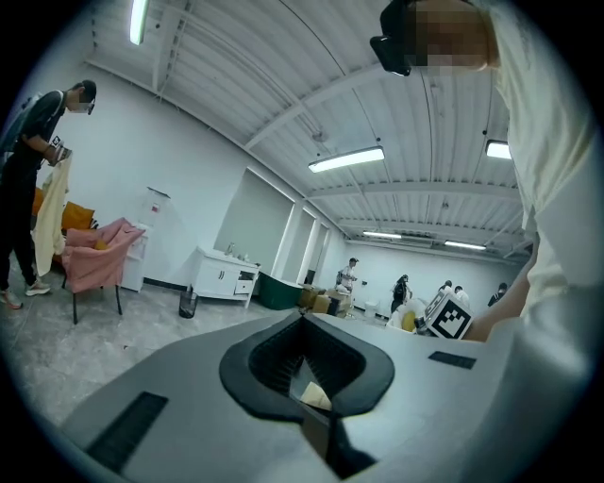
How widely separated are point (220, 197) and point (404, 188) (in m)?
3.383

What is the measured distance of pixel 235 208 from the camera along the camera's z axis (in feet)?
8.618

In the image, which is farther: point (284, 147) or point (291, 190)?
point (291, 190)

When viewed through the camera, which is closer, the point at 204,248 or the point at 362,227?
the point at 204,248

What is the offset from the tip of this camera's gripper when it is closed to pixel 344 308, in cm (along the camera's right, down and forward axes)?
(105.7, 164.6, 320.8)

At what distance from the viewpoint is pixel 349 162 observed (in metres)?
1.874

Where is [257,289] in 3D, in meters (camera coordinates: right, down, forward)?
(-1.001, 1.045, 2.965)

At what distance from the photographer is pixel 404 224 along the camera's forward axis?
11.642 feet

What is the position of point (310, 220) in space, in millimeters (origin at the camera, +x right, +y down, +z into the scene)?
(230, -679, 4427)

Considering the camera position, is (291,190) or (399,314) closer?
(399,314)

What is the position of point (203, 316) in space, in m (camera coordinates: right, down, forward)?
(-1.354, 1.022, 1.577)

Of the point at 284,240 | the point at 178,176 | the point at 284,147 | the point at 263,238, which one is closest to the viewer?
the point at 178,176

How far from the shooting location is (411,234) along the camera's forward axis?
4056mm

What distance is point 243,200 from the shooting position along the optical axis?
108.01 inches

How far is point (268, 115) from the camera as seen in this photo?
1737 millimetres

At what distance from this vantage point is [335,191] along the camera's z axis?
321.0cm

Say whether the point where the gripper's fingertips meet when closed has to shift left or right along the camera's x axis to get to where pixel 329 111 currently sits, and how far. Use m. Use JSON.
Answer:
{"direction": "right", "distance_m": 0.349}

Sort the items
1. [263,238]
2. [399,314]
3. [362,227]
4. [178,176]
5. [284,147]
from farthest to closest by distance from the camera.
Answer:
1. [362,227]
2. [263,238]
3. [284,147]
4. [399,314]
5. [178,176]

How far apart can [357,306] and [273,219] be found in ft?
14.604

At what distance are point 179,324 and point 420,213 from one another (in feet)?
16.152

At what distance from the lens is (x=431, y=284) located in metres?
3.711

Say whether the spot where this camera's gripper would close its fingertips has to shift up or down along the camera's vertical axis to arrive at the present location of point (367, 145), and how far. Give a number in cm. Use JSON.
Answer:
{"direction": "up", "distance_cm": 152.0}

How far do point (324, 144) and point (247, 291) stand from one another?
269.3 cm

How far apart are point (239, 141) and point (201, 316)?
2.954m

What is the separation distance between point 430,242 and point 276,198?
16.015 ft

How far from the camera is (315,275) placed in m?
4.927

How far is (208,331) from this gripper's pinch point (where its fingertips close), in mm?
1951
